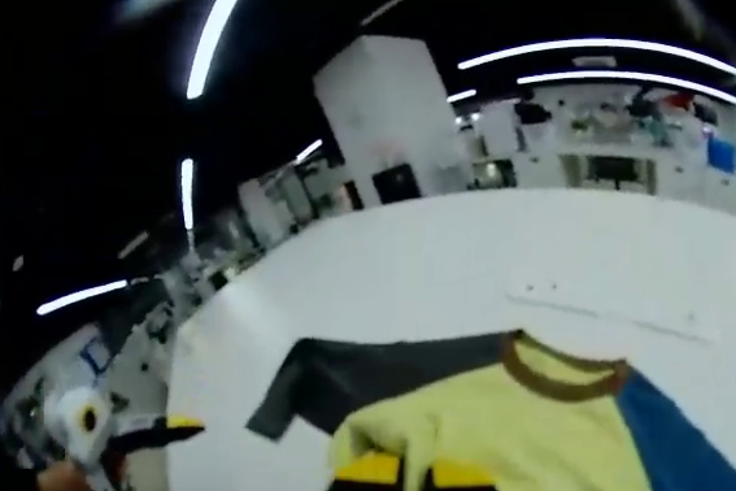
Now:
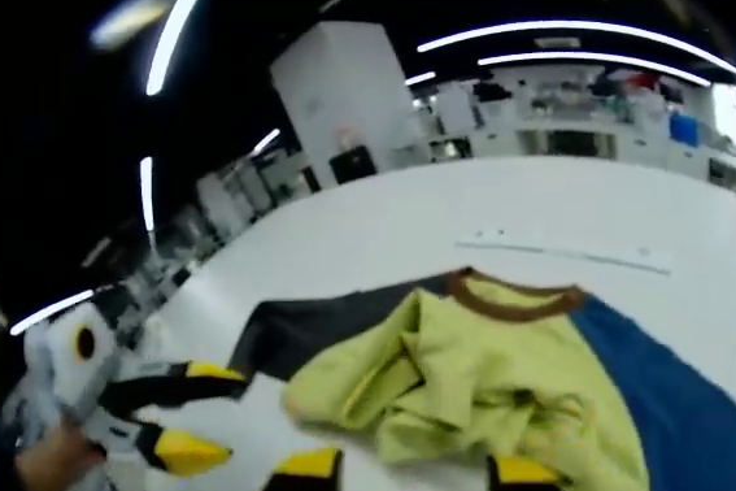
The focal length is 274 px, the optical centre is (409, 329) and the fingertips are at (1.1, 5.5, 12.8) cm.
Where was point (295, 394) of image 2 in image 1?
[337, 452]
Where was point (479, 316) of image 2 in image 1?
[527, 390]
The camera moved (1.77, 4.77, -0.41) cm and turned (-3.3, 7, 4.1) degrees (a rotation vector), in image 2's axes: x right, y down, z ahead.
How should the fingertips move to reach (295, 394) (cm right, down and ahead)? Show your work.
Match in image 1: (337, 452)
Lens distortion: too large to triangulate
Estimated depth ≈ 23.4 cm
Right of the camera ≈ -10.6 cm
Down from the camera ≈ 6.0 cm
From the fingertips = (right, down, depth) - fingertips = (-10.6, 6.0, 23.4) - (1.1, 5.5, 12.8) = (-11.7, 0.5, 10.6) cm
Between the fingers? no
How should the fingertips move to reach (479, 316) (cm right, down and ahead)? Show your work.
Match in image 1: (527, 390)
Lens distortion: too large to triangulate
Estimated depth ≈ 24.9 cm
Right of the camera ≈ 6.6 cm
Down from the camera ≈ -1.2 cm
From the fingertips = (right, down, depth) - fingertips = (6.6, -1.2, 24.9) - (1.1, 5.5, 12.8) = (5.5, -6.7, 12.1) cm
Between the fingers? no
